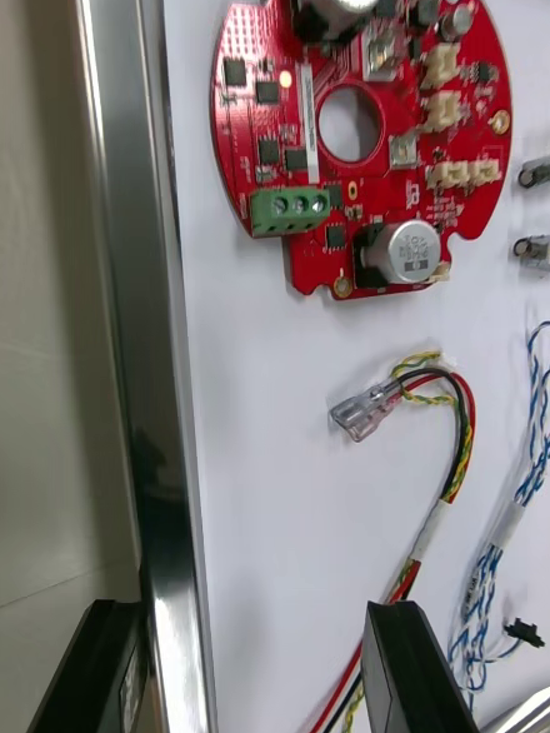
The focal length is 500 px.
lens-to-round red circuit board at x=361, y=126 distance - 14.0 centimetres
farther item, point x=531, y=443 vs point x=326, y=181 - point x=531, y=443
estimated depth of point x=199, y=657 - 10.6 centimetres
